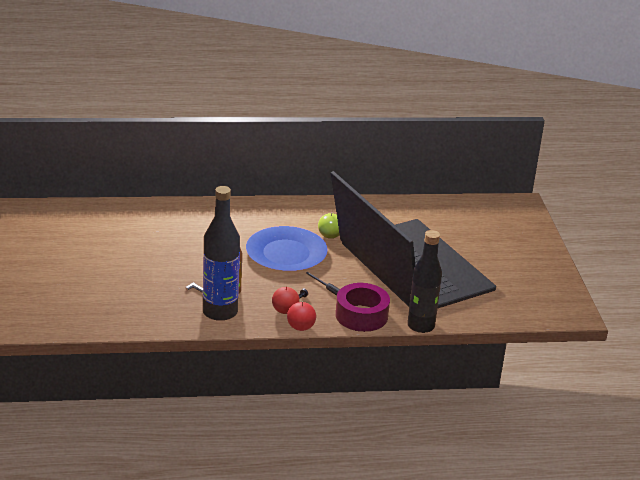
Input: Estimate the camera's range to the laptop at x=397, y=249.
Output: 280 cm
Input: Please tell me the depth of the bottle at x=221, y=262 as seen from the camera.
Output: 271 cm
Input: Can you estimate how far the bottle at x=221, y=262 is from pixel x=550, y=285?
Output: 78 cm
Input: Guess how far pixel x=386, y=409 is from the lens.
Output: 367 cm
